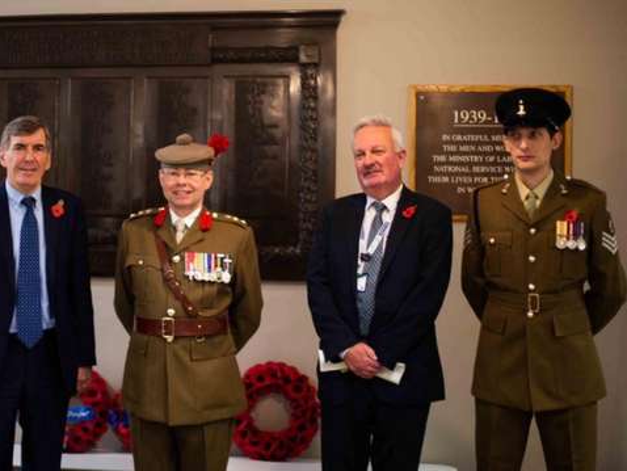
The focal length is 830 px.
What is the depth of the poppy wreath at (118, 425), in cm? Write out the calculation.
Opposite edges: (115, 390), (124, 451)
Physical size ≈ 30.9 cm
Size in the image = √((124 − 115)² + (451 − 390)²) = 62 px
Depth = focal length × physical size ÷ size in the image = 830 × 30.9 ÷ 62 = 413.7 cm
